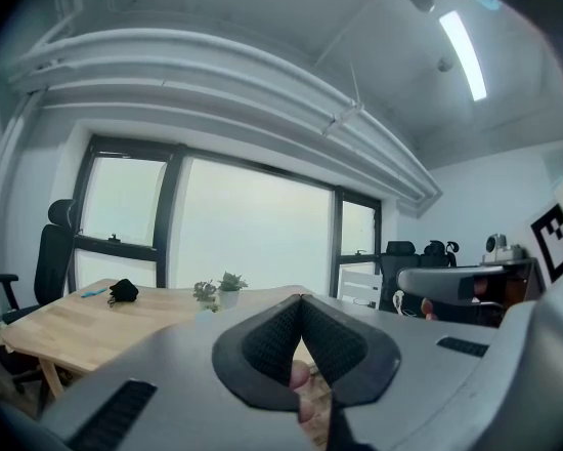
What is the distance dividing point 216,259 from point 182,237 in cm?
33.8

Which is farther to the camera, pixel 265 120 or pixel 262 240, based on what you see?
pixel 262 240

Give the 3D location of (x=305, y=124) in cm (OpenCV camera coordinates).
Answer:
(18.1, -81.4, 109.1)

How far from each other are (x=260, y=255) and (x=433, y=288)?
1.395 metres

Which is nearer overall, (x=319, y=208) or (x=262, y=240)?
(x=262, y=240)

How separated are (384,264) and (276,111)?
1.852 meters

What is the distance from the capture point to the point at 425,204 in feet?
6.892

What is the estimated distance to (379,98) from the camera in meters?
1.592

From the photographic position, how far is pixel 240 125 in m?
1.058

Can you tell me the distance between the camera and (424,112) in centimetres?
148.7

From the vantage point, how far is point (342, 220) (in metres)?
1.744

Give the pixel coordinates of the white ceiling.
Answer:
(272,24)

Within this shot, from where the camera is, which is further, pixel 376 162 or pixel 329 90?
pixel 376 162

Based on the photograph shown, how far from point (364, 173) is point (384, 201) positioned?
2.483ft

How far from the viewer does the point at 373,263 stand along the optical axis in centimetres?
200.9

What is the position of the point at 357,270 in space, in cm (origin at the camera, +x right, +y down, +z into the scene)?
(100.5, 60.3, 186.1)

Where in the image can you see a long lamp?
(463, 54)

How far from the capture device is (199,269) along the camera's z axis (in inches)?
47.82

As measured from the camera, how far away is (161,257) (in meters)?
1.011
